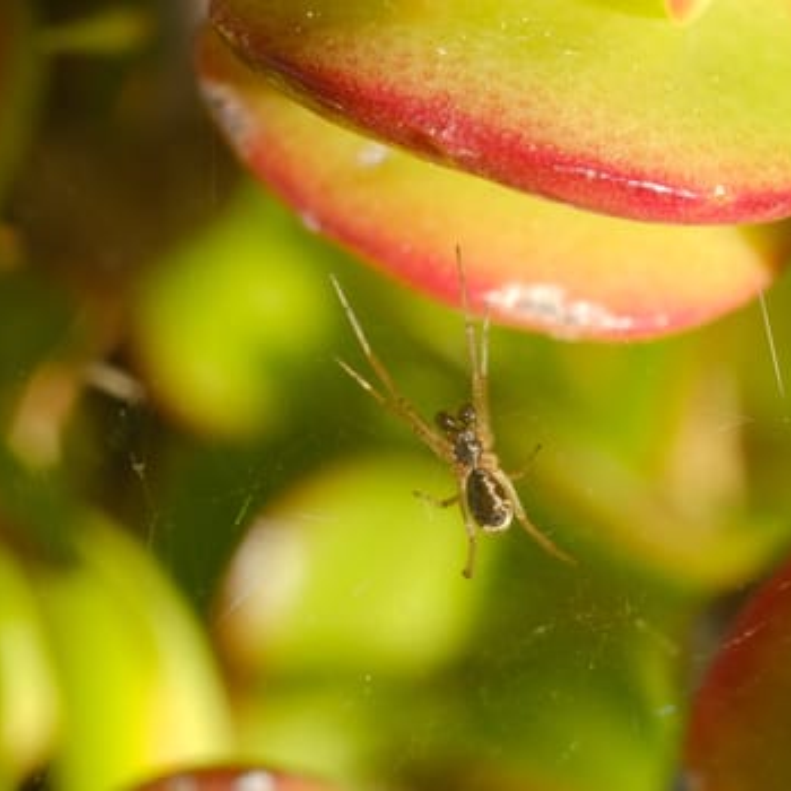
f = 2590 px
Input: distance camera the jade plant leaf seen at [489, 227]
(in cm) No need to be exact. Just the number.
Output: 10
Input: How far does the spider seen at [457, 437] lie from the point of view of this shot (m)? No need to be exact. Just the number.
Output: 0.11
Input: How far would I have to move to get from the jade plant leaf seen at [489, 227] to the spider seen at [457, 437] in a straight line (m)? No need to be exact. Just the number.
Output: 0.01
